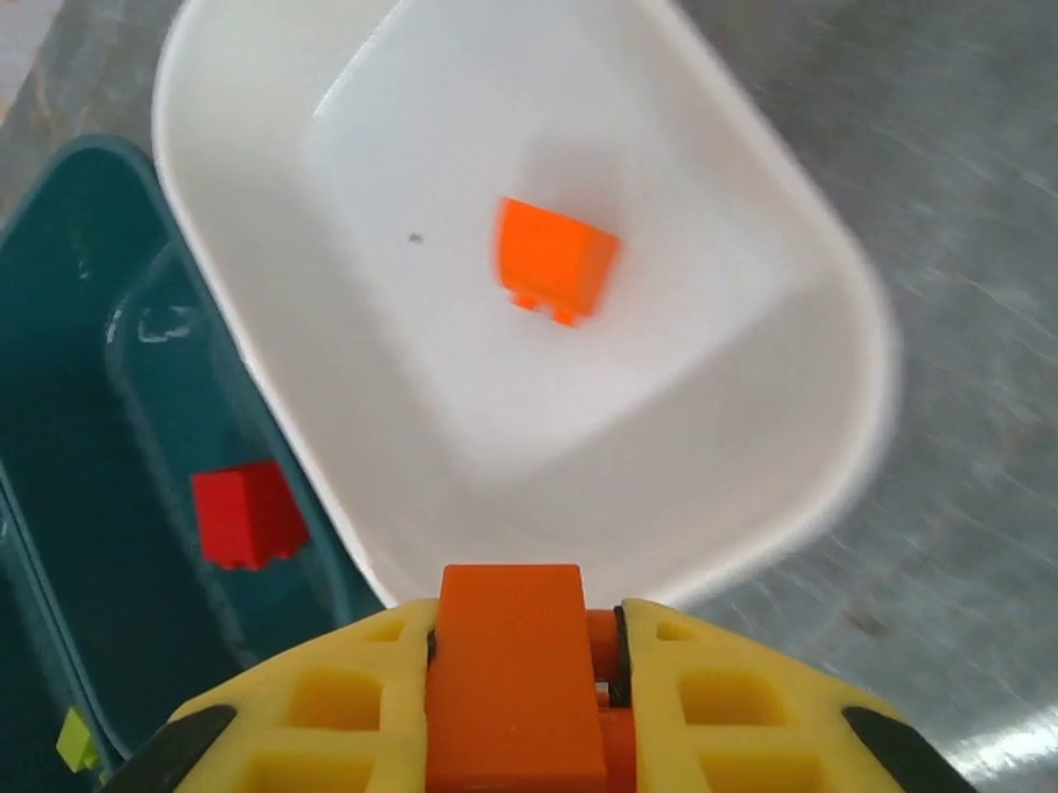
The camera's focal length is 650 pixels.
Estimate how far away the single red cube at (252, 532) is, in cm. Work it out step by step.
Actual size ≈ 4.5 cm
Edges: (241, 467), (259, 569)
Size in the image = √((259 - 241)² + (569 - 467)²) = 104 px
Distance from the camera = focal length · actual size / size in the image = 650 · 4.5 / 104 = 28.1 cm
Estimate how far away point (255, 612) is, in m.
0.31
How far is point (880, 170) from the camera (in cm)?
18.8
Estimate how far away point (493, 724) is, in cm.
6.5
